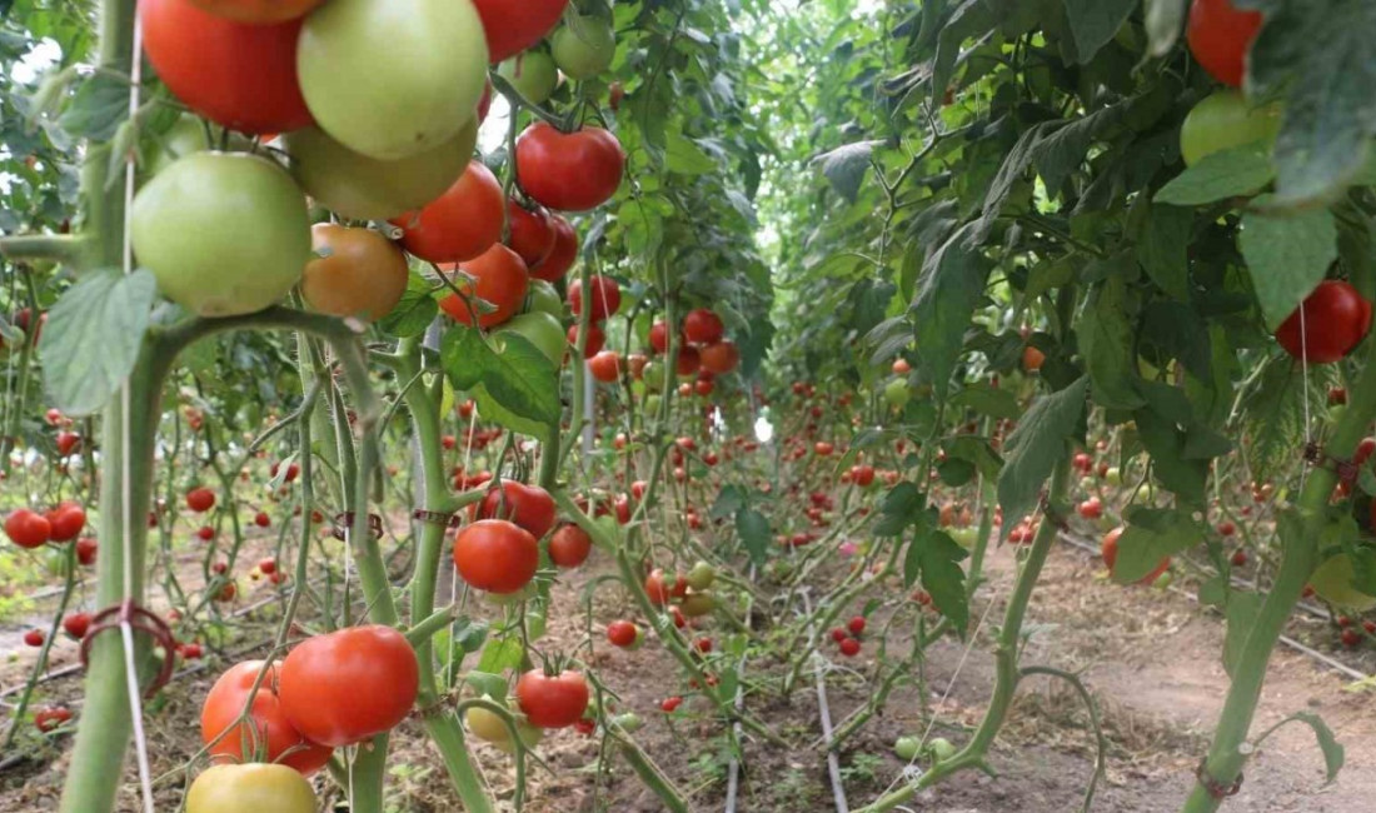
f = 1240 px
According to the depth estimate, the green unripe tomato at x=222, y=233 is 45.5cm from the camera.
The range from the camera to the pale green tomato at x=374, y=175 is 50.7cm.
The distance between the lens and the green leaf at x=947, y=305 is 88.1cm.
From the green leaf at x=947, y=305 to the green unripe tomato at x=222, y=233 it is 55.5cm.
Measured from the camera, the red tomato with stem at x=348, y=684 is 65.8cm away.
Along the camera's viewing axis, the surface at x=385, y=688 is 67.1cm out.
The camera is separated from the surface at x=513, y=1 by 51.4cm.
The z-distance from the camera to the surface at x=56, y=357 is 44.2cm.
